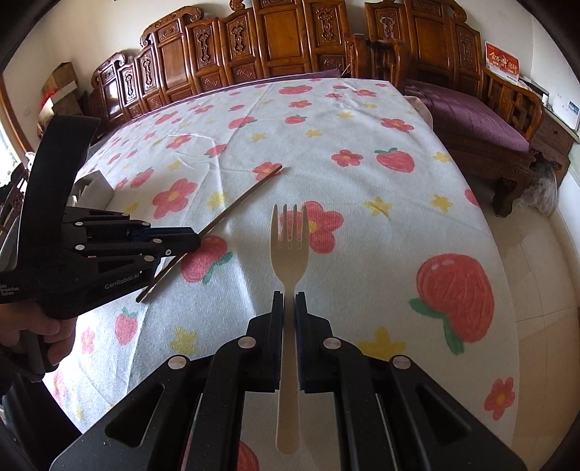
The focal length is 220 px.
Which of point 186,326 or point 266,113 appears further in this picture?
point 266,113

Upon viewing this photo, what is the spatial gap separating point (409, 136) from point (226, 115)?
13.55 inches

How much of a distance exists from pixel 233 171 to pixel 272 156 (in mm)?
51

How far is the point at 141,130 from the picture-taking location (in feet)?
1.65

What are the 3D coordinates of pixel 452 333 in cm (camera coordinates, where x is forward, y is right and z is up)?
(11.9, 11.7, -6.3)

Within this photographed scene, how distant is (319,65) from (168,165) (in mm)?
1051

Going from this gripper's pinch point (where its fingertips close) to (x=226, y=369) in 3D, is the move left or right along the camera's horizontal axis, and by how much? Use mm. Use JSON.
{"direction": "left", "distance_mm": 22}

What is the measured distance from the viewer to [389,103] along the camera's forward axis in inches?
13.41

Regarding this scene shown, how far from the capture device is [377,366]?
0.07 meters

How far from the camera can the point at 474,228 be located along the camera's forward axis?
16.2cm

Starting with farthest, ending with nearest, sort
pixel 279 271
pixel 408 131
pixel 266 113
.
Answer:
pixel 266 113, pixel 408 131, pixel 279 271

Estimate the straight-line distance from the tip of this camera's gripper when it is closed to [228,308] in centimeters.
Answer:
5.6

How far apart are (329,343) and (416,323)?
0.298 feet

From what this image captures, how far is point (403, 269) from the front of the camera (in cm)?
15.5

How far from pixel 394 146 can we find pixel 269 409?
1.011 ft

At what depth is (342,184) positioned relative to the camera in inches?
8.52

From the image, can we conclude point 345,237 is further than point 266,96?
No

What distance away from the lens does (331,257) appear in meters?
0.17

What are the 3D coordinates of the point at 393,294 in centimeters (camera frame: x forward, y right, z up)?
(14.5, 7.5, -3.6)

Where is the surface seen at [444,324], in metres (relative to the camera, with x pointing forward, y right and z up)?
(0.124, 0.112, -0.057)

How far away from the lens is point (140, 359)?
0.455 feet

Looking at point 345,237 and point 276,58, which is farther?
point 276,58

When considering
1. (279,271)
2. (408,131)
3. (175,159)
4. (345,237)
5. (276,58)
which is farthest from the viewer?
(276,58)

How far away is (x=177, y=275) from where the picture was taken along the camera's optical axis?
0.597 ft

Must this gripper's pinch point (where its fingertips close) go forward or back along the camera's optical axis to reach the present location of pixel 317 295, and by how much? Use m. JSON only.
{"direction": "forward", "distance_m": 0.026}

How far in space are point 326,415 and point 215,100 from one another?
26.10 inches

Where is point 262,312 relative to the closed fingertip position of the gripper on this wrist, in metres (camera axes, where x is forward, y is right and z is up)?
(0.024, -0.020, -0.012)
